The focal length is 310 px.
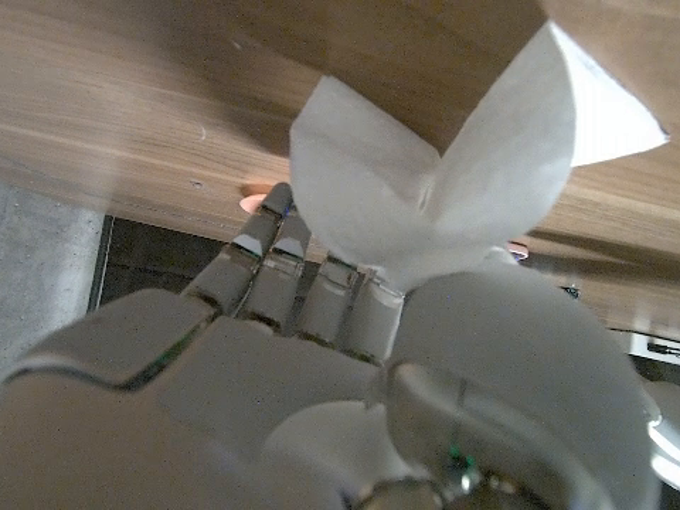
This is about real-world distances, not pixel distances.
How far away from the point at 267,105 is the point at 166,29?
4.3cm

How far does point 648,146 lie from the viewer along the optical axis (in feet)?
0.38

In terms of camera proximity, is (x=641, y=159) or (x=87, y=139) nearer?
(x=641, y=159)

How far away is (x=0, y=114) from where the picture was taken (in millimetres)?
219

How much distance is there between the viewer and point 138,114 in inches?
6.89

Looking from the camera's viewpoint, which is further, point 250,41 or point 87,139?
point 87,139

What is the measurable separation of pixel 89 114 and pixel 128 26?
0.356ft

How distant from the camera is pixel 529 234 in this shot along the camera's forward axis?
0.23 m

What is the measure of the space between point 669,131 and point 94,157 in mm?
375

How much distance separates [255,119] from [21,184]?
2.096ft

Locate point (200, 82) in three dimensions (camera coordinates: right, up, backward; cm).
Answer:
(-5.9, 6.7, -13.5)

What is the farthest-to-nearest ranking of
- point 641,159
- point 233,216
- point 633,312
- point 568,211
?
point 633,312
point 233,216
point 568,211
point 641,159

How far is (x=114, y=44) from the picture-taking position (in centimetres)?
12.2

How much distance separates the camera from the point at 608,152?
121mm

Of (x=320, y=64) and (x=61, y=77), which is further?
(x=61, y=77)

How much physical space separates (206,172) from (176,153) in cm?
3.1

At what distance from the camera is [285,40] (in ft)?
0.34

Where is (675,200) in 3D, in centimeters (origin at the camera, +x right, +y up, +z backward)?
(15.2, 2.3, -14.7)

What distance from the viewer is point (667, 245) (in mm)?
201

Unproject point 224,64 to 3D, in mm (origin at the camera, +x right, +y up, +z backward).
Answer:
(-43, 66, -120)

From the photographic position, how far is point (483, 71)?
0.10m

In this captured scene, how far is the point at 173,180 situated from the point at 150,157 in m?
0.05

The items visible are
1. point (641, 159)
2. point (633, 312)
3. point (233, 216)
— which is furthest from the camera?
point (633, 312)
